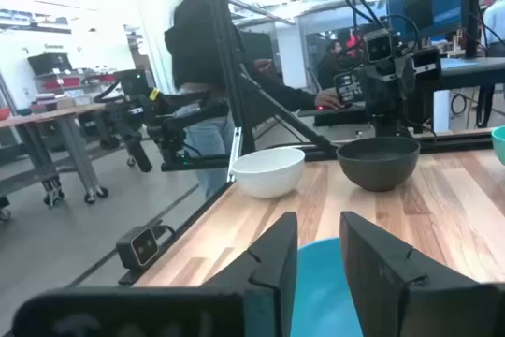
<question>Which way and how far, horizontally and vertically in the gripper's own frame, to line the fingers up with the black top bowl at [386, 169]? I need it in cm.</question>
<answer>15.1 right, then 12.1 down</answer>
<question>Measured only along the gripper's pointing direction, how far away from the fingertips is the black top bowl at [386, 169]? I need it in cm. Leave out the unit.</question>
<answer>37.8</answer>
